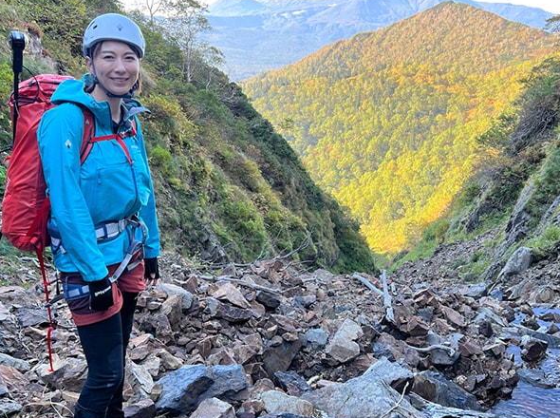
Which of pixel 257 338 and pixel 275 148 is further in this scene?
pixel 275 148

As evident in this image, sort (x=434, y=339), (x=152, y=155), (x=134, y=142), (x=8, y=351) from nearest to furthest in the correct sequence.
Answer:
(x=134, y=142), (x=8, y=351), (x=434, y=339), (x=152, y=155)

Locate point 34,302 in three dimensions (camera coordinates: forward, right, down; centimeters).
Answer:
(479, -235, 89)

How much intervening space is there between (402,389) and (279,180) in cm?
2181

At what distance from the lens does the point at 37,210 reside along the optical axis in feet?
7.10

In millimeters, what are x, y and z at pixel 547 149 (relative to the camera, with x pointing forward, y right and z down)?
(19141, 10481, -2330)

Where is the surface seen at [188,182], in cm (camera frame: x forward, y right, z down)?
(1412, -260, -75)

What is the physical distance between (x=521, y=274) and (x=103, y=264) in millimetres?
11104

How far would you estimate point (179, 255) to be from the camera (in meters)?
10.5

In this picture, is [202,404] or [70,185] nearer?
[70,185]

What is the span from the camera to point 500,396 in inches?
212

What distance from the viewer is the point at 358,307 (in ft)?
26.2

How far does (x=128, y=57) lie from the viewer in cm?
229

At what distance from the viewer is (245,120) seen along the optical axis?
2878cm

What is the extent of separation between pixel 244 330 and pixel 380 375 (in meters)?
1.66

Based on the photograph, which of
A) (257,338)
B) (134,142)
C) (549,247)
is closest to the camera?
(134,142)

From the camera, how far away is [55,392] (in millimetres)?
3243

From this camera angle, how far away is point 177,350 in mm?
4459

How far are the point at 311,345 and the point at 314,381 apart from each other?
2.15ft

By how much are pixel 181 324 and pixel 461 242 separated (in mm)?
20546

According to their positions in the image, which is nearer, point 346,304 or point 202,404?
point 202,404

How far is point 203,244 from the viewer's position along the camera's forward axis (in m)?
12.5

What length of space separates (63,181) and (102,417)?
1.14m
